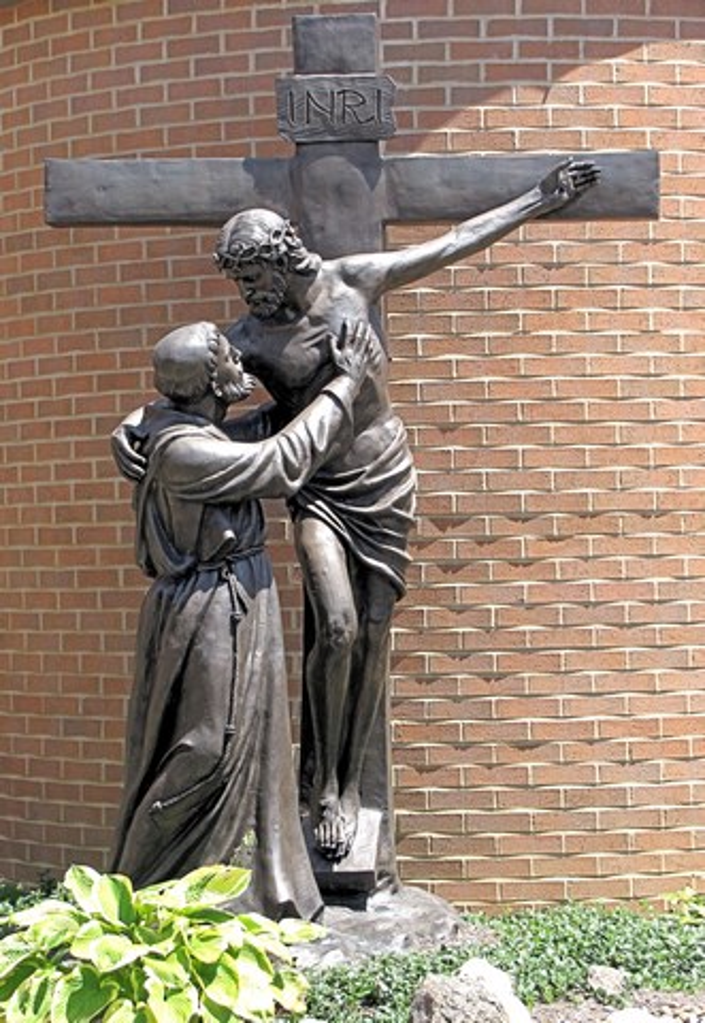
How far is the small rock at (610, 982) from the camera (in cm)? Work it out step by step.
Opposite edges: (586, 982), (629, 982)
Physical span ≈ 12.6 cm
Apparent span = 629 - 586 = 43 px
Focal length ≈ 1790 px
Distance from the camera = focal length · physical span / apparent span = 1790 · 12.6 / 43 = 524.5 cm
